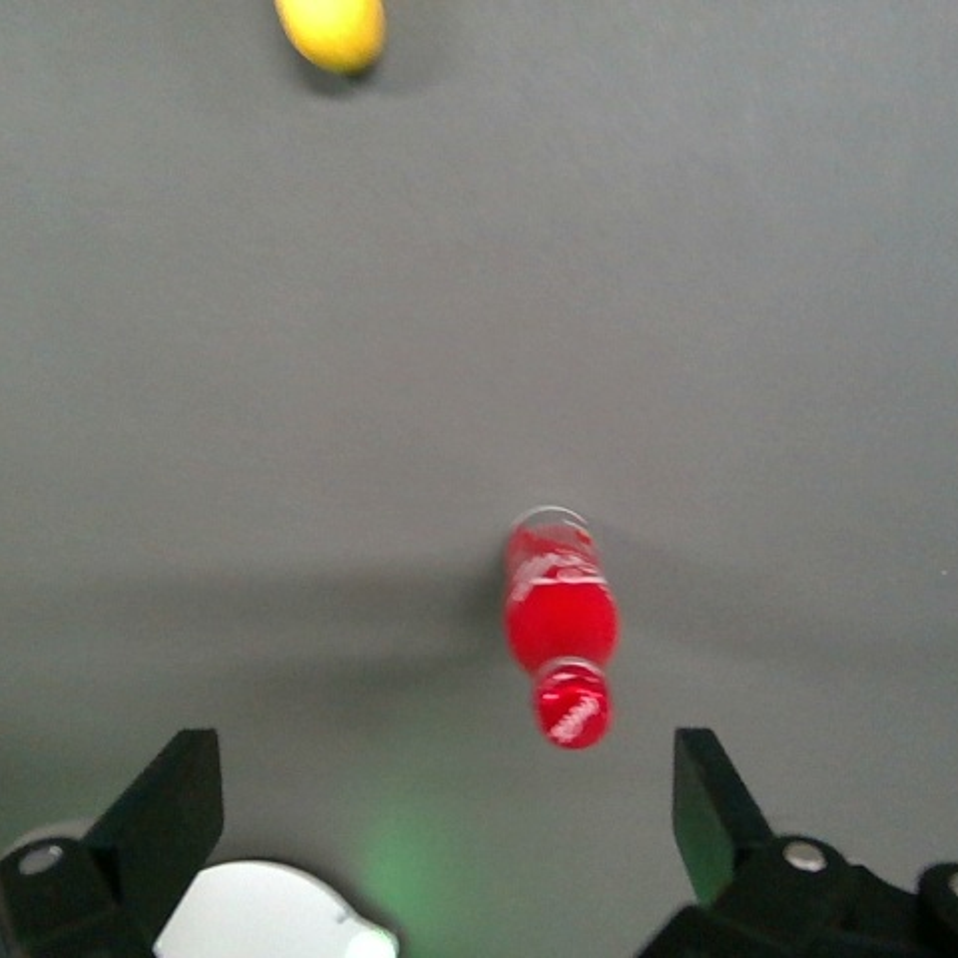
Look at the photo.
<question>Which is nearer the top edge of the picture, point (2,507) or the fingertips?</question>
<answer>Point (2,507).</answer>
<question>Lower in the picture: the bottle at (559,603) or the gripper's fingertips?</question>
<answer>The gripper's fingertips.</answer>
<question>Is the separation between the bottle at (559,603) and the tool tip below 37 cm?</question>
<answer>Yes.</answer>
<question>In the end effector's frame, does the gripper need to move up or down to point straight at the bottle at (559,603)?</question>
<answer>Down.</answer>
